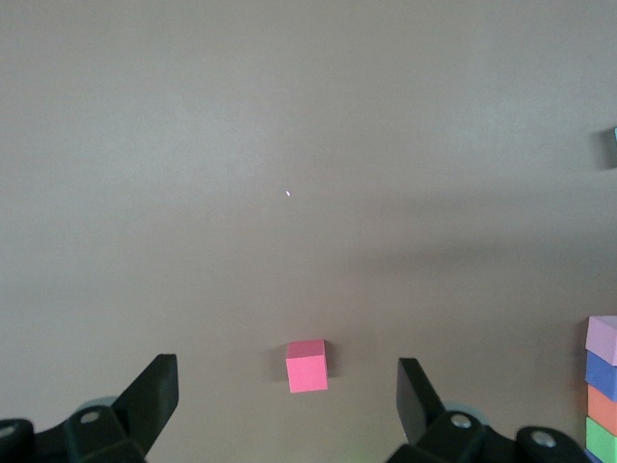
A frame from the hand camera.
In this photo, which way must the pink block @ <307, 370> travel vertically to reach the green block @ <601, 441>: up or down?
Down.

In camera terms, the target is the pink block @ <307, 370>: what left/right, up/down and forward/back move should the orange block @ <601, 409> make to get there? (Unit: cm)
50.0 centimetres to the left, 8.2 centimetres up and 4.2 centimetres back.

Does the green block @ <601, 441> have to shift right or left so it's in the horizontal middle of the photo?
Left.

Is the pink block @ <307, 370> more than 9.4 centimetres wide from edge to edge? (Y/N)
N.

